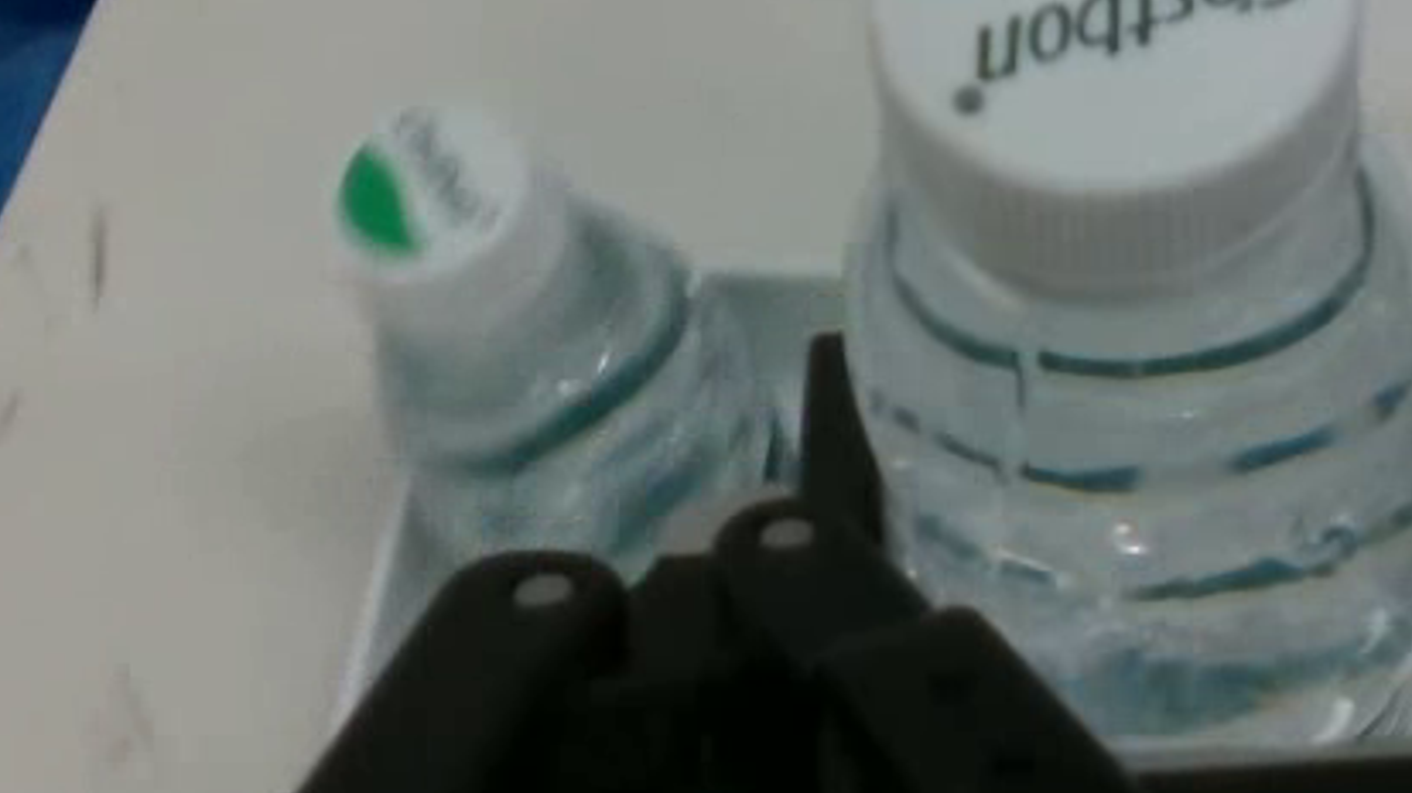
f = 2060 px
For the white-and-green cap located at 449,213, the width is 29 millimetres.
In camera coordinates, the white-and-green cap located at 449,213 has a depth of 288 millimetres.
